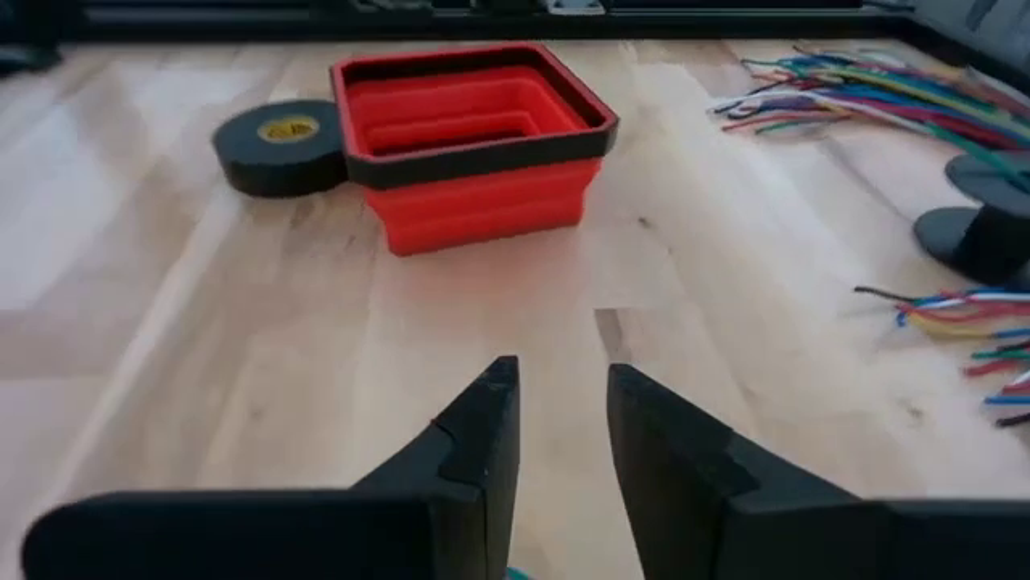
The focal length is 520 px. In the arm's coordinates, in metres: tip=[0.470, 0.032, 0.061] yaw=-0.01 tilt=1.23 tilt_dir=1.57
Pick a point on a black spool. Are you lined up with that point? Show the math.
Black spool: pixel (979, 239)
Where the gripper would land if lowered vertically: (556, 522)
Error right in the image ≈ 0.191 m
Error up in the image ≈ 0.118 m
Image right, in the arm's axes = (cos(yaw), sin(yaw)) = (cos(-0.01), sin(-0.01)) = (1.000, -0.010)
Image up, in the arm's axes = (-sin(yaw), cos(yaw)) = (0.010, 1.000)
Move = error right * image right + error up * image up = 0.191 * (1.000, -0.010) + 0.118 * (0.010, 1.000) = (0.192, 0.116) m
Goal = tip + move = (0.470, 0.032) + (0.192, 0.116) = (0.662, 0.148) m
Length of the move = sqrt(0.192^2 + 0.116^2) = 0.224 m
Lined up (within 0.02 m)? 0.224 >= 0.02, so no
